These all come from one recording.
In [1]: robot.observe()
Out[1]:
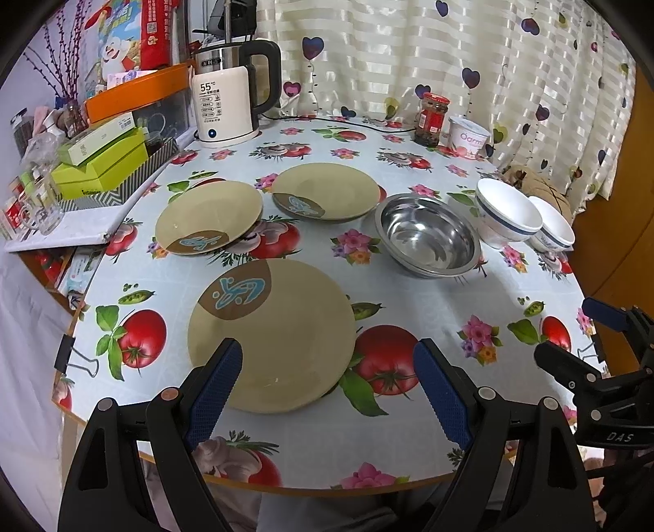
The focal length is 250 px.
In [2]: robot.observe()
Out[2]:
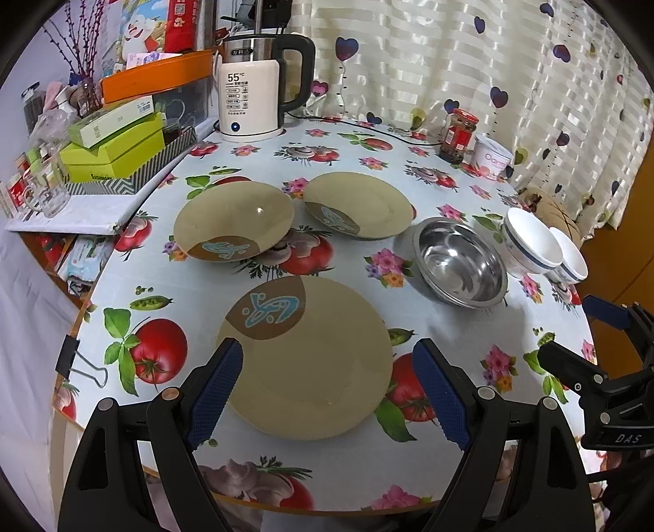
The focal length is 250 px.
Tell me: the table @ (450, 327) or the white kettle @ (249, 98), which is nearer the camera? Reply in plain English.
Going with the table.
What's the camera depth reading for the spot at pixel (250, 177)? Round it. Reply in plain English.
About 36 centimetres.
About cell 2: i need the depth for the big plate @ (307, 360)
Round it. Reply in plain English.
The big plate @ (307, 360) sits about 20 centimetres away.
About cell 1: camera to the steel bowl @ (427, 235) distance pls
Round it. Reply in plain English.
The steel bowl @ (427, 235) sits about 30 centimetres away.
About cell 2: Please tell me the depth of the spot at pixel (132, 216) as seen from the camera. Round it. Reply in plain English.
The depth is 33 centimetres.
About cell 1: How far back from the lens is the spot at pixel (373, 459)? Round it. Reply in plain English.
Somewhere near 15 centimetres.
